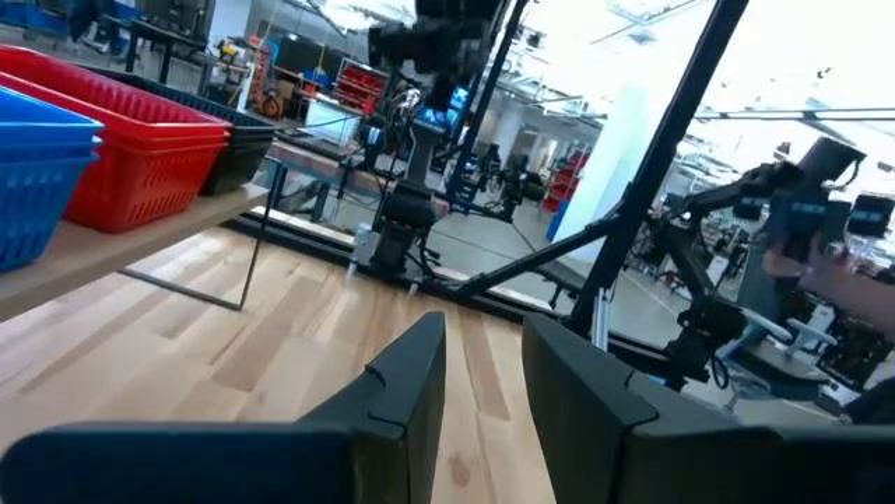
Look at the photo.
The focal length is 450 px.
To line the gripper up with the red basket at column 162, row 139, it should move 18 centimetres left and 3 centimetres up.
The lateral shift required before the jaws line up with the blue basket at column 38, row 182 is 19 centimetres left.
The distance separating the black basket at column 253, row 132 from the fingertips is 37 centimetres.
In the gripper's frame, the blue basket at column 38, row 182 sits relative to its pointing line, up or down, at 2 centimetres up.
